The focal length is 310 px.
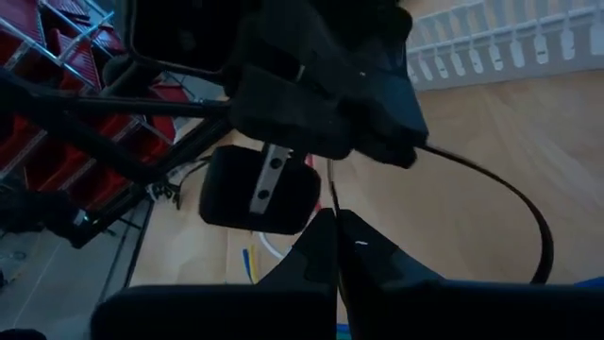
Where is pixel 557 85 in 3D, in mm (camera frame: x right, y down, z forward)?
(183, -61, 220)

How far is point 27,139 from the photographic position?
197.9cm

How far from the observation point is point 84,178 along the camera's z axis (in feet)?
7.17

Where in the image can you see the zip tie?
[332, 192]

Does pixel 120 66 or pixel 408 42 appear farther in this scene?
pixel 120 66

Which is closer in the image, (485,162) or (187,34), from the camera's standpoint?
(187,34)

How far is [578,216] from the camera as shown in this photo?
171mm

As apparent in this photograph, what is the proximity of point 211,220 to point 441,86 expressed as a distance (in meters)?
0.24

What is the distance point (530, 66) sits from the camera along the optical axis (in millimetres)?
228

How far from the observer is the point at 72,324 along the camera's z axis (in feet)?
7.01

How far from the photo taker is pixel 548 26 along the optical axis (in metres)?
0.20

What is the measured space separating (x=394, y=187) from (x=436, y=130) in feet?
0.20

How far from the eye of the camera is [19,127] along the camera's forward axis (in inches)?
76.06

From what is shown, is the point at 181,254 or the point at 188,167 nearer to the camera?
the point at 181,254

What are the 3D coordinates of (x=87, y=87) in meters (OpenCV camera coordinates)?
(-1.316, -0.506, 1.861)

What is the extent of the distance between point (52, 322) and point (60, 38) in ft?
6.84

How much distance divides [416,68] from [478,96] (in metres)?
0.06

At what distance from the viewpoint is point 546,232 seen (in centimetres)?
17.6
